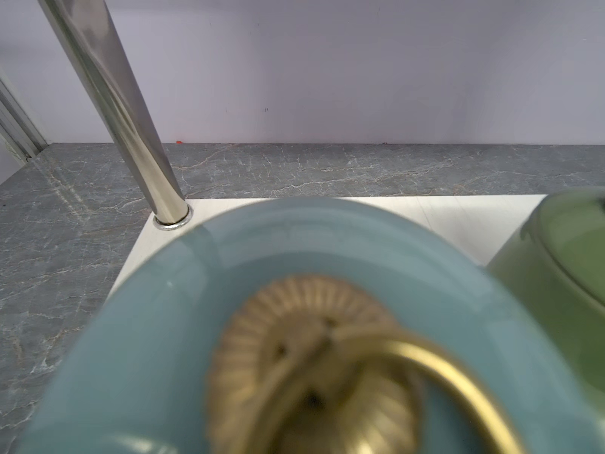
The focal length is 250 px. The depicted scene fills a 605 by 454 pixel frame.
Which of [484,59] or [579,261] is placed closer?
[579,261]

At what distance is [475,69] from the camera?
37.1 cm

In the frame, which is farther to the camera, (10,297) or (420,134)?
(420,134)

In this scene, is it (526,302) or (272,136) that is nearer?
(526,302)

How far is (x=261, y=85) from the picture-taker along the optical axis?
0.38 metres

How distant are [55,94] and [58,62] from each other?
0.05 m

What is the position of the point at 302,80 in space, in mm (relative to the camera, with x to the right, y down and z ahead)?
(0, -205, 378)

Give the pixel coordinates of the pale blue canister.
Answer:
(208, 294)

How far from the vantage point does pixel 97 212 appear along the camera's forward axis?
12.15 inches

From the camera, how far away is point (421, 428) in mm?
78

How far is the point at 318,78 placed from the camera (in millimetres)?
376

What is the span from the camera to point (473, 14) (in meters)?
0.33

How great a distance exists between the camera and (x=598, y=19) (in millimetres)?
336

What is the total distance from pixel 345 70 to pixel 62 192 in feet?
1.37

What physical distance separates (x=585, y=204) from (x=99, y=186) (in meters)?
0.46

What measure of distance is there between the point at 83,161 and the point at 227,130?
21.8 cm

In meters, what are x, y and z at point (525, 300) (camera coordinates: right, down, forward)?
(0.091, 0.028, 0.106)

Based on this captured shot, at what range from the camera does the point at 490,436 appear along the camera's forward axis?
8.5cm
